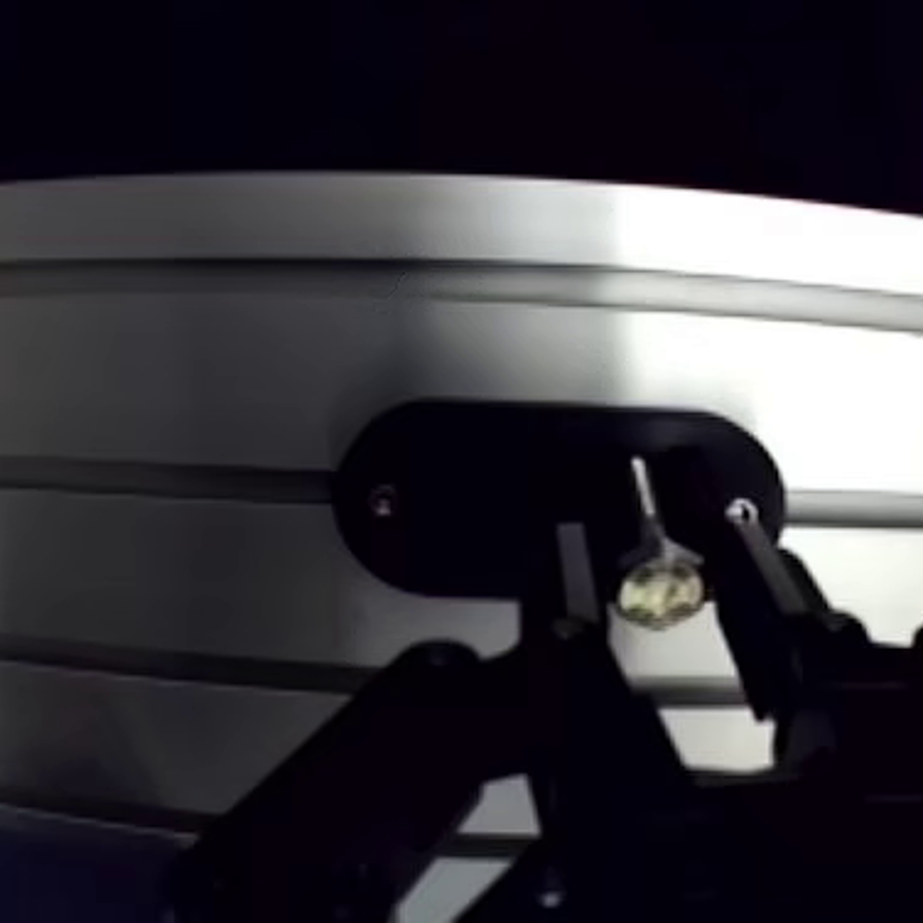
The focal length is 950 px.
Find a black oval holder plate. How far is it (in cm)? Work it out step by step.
Position in the image: (467, 472)
Edge pixels: (332, 495), (783, 509)
Size in pixels = √((783 − 332)² + (509 − 495)²) = 451 px
Real size ≈ 10.5 cm
Distance = focal length × real size / size in pixels = 950 × 10.5 / 451 = 22.1 cm
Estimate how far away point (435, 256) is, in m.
0.210
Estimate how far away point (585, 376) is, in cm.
21.6
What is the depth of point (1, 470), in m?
0.225
